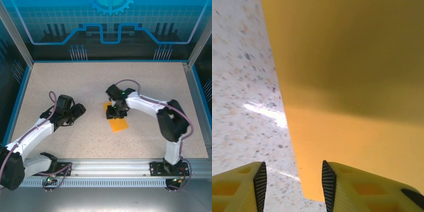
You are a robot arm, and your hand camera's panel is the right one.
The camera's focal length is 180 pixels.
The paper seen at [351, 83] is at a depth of 4 inches.
